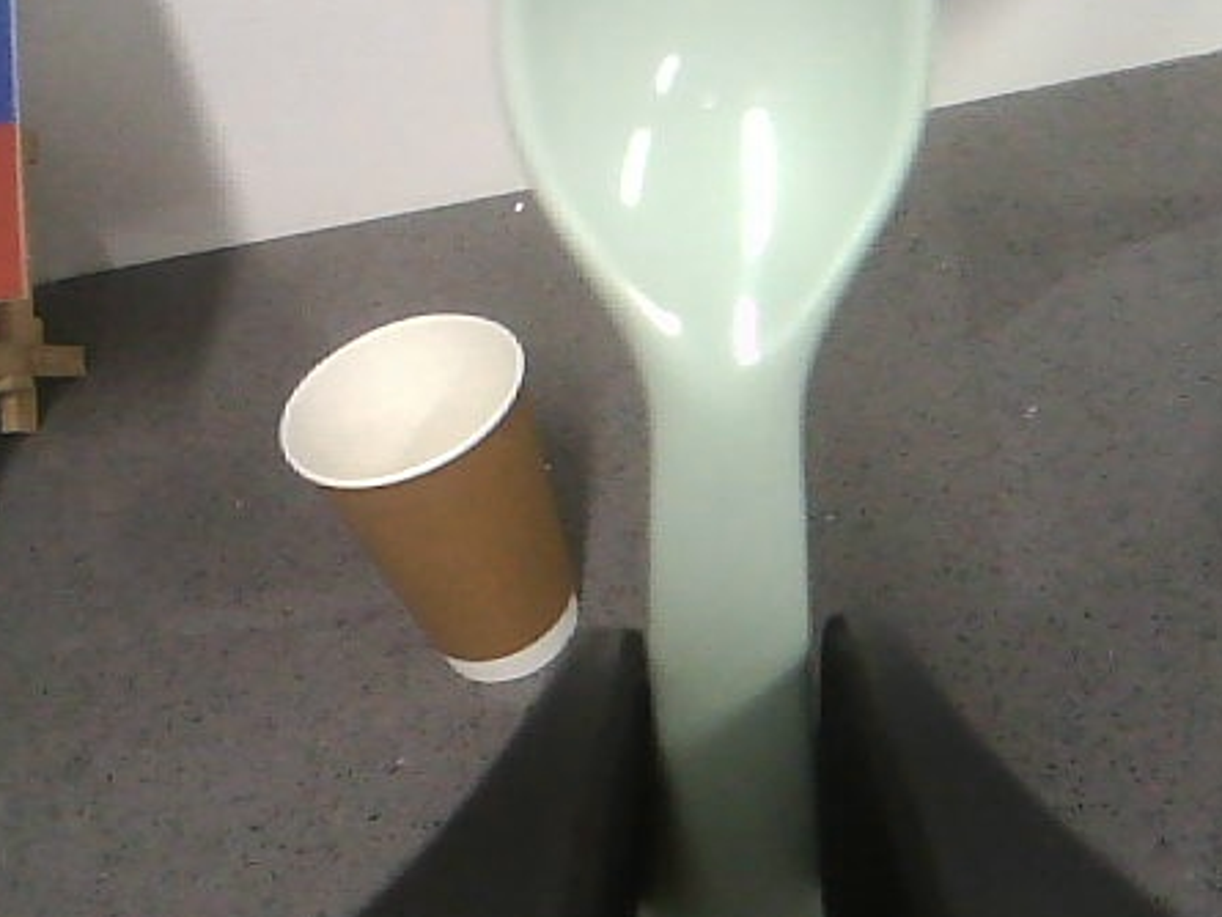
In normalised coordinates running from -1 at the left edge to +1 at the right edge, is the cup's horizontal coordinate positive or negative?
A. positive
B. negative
B
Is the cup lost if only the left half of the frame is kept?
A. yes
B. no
B
